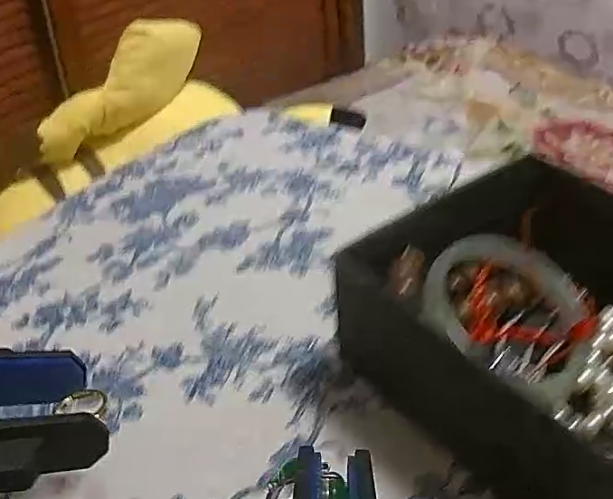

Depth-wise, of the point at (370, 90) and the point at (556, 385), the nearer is the point at (556, 385).
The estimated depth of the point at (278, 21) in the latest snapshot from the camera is 1.170 metres.
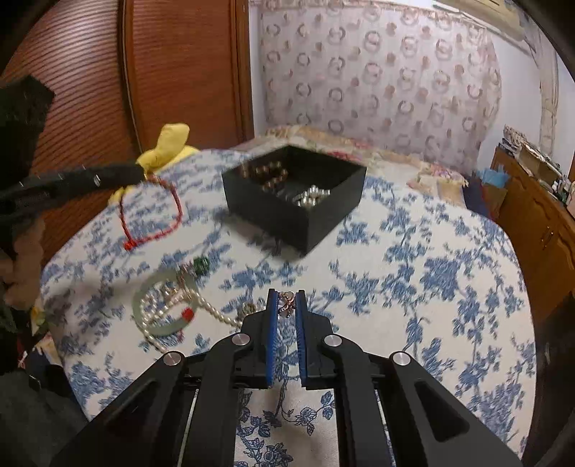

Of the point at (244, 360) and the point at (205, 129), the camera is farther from the point at (205, 129).
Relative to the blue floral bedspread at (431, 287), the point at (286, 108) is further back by 1.790 metres.
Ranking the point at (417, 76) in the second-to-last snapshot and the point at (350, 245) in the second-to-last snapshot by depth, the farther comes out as the point at (417, 76) in the second-to-last snapshot.
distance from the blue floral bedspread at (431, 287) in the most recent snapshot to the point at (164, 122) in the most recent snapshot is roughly 1.090 metres
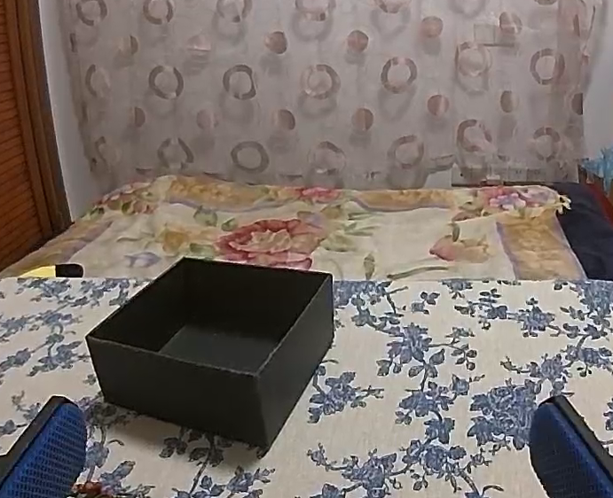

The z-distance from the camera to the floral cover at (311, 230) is 1.356 metres.
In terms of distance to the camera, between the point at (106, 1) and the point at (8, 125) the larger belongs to the point at (106, 1).
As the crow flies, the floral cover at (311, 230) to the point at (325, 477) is 1.080 metres.
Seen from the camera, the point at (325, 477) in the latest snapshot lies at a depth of 0.290 metres.
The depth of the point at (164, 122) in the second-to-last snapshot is 0.782 metres.
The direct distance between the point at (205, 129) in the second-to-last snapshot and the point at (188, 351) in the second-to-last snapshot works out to 1.187 metres.
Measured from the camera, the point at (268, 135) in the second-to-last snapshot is 1.300 metres away.
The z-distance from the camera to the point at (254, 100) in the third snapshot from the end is 1.193 metres.
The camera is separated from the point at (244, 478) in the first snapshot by 0.189 metres.
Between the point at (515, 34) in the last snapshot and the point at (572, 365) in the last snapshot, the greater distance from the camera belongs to the point at (515, 34) in the last snapshot.
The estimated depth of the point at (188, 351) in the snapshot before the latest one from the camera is 0.150 metres.
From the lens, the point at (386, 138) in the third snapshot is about 2.217 metres away.
